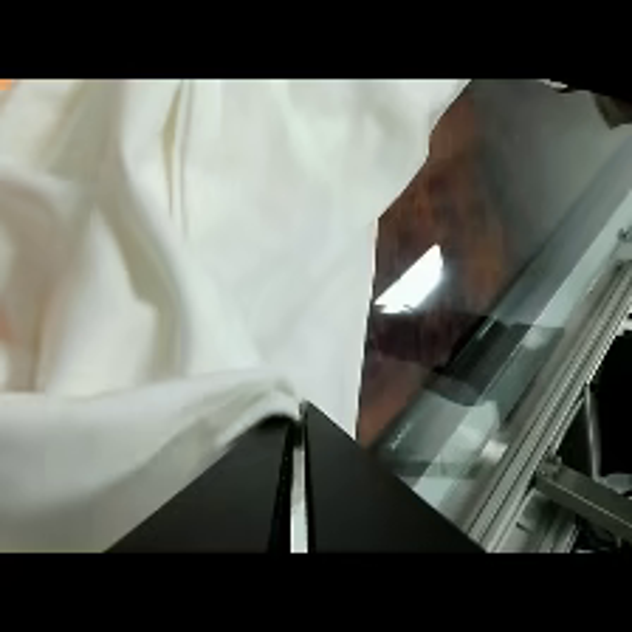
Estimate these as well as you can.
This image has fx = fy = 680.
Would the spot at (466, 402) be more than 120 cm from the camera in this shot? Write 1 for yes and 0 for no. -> 0
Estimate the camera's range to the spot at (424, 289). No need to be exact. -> 43 cm
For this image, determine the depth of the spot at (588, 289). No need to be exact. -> 66 cm
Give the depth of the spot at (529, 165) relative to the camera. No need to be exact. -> 53 cm
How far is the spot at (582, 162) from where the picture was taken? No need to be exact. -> 64 cm
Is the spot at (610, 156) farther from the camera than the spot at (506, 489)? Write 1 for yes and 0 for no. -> 1
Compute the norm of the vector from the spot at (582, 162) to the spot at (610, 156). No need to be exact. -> 9 cm
